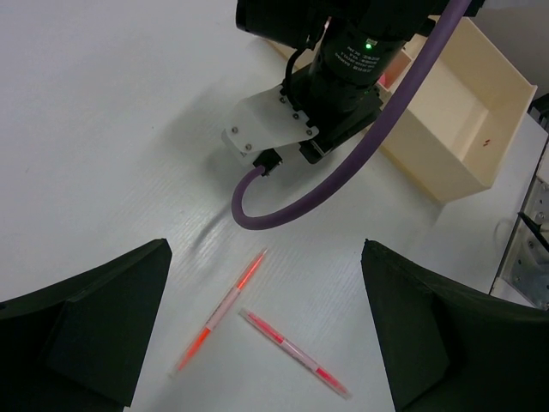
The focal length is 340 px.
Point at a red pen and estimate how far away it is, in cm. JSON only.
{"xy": [252, 318], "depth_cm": 34.9}
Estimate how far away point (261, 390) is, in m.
0.336
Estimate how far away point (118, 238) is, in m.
0.327
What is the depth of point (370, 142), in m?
0.167
